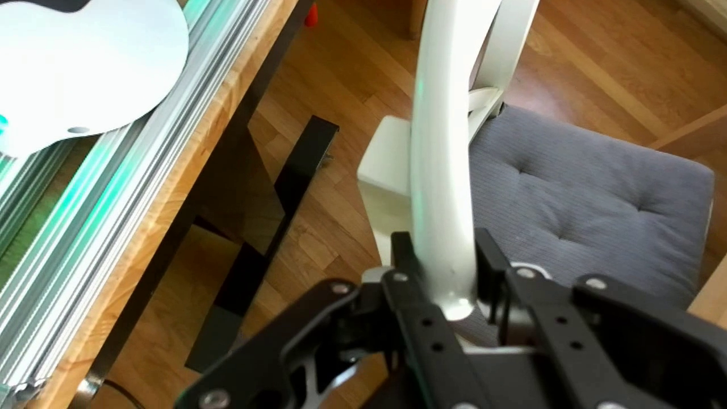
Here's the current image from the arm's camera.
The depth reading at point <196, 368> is 86 centimetres.
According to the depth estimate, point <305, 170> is 99 centimetres from the camera.
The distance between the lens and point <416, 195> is 15 centimetres.
